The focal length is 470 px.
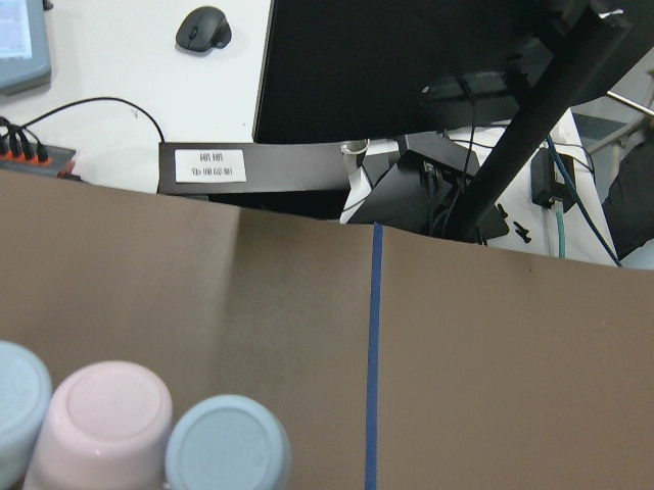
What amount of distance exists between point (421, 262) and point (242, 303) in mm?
192

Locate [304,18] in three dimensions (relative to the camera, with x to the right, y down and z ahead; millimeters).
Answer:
(-19, -180, 378)

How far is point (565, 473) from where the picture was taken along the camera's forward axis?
416 millimetres

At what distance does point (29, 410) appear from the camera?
229 millimetres

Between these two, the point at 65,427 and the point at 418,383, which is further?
the point at 418,383

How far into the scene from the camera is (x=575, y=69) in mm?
421

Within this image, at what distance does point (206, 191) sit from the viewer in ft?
1.774

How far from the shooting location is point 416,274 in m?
0.492

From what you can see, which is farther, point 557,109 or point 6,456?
point 557,109

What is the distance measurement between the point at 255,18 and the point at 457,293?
24.61 inches

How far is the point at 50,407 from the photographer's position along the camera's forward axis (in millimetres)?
224

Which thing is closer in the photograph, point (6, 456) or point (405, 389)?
point (6, 456)

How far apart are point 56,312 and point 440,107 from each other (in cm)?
43.9

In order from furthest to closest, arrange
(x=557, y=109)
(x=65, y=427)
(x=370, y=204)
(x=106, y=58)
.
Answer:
1. (x=106, y=58)
2. (x=370, y=204)
3. (x=557, y=109)
4. (x=65, y=427)

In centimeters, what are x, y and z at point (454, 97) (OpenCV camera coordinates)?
(14.0, -16.3, 52.6)

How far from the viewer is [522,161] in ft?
1.686

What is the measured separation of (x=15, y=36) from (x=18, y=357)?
612 millimetres

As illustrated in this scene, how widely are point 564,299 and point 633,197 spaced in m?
0.860

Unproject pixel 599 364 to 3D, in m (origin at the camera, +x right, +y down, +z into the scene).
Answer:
(0.275, 0.124, 0.479)

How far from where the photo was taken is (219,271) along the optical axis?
0.453 metres

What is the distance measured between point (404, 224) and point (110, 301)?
35.9 cm

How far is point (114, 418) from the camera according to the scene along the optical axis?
22.7cm

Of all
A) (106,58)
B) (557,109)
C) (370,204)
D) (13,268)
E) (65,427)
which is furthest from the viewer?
(106,58)
